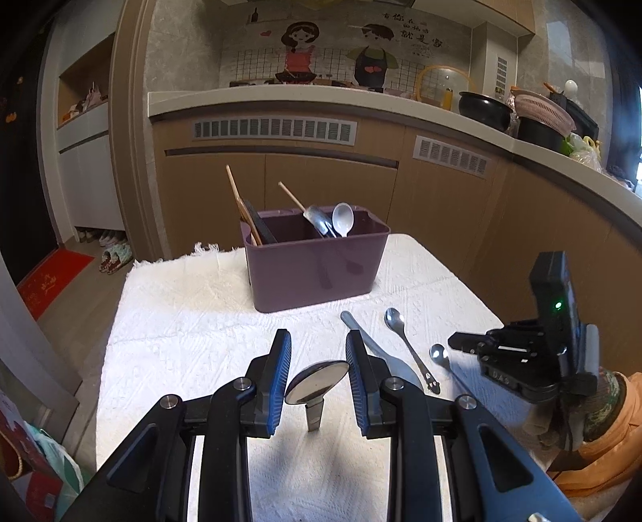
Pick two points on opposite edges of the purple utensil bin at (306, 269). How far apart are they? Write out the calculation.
Physical span ≈ 17.8 cm
Opposite edges: (247, 264), (386, 241)
Span in the image = √((386 − 247)² + (264 − 241)²) = 141 px
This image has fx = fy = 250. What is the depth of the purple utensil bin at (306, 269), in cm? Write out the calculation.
Depth = focal length × physical span / span in the image = 250 × 17.8 / 141 = 31.6 cm
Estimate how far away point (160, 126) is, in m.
0.69
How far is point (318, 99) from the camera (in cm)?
60.9
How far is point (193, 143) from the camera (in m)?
0.74
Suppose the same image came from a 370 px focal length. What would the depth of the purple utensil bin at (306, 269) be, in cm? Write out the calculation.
Depth = focal length × physical span / span in the image = 370 × 17.8 / 141 = 46.7 cm
